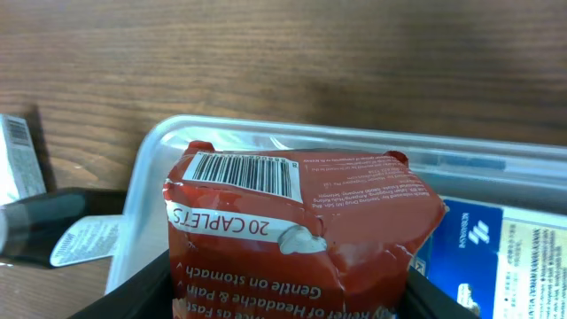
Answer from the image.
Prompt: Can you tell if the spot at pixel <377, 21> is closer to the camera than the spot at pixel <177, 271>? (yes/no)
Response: no

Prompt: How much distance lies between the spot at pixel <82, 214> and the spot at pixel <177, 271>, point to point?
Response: 135 mm

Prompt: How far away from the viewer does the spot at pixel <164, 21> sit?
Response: 247 mm

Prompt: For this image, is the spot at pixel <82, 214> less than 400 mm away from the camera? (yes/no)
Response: yes

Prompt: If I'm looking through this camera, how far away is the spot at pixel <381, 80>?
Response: 190 mm

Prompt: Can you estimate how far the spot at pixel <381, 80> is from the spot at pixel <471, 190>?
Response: 86 mm

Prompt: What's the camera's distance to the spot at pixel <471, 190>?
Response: 159 mm

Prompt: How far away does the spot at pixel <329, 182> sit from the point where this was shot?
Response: 77 mm

